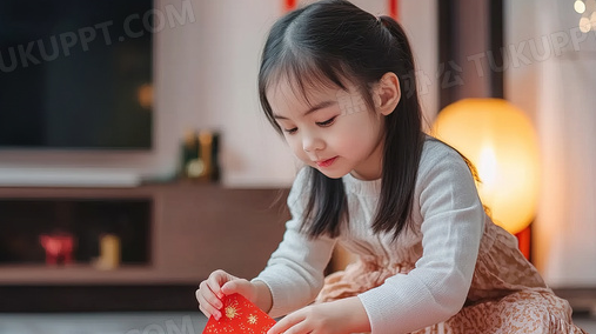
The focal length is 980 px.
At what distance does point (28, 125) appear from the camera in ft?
10.1

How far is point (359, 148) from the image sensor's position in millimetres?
1311

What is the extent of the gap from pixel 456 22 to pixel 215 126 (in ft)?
3.01

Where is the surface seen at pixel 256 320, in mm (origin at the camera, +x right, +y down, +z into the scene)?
(-54, 202, 1293)

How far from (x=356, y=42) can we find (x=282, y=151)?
2.04 meters

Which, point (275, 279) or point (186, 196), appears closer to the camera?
point (275, 279)

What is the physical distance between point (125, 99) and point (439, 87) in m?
1.11

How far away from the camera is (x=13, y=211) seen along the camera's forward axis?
3.14 meters

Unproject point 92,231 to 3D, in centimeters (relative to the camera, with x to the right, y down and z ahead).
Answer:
(-68, 21, 321)

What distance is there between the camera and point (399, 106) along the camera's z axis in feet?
4.51

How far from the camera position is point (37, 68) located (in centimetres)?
309

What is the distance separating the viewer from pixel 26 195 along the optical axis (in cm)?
284

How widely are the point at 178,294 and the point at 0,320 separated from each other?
656 mm

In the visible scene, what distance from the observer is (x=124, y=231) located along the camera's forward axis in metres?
3.20

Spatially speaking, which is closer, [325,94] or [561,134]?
[325,94]

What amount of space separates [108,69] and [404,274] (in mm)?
2000

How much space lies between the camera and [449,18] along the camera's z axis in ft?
11.5

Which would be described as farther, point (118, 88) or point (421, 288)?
point (118, 88)

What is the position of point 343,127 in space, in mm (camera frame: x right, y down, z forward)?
(60, -51, 1282)

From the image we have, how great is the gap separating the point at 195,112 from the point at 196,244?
22.4 inches

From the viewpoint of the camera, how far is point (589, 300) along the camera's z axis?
10.2ft
